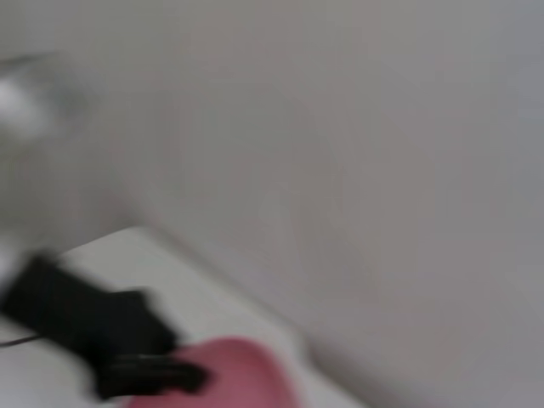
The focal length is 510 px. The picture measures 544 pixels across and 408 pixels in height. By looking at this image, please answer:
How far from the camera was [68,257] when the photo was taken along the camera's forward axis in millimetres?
767

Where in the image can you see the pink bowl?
[238, 374]
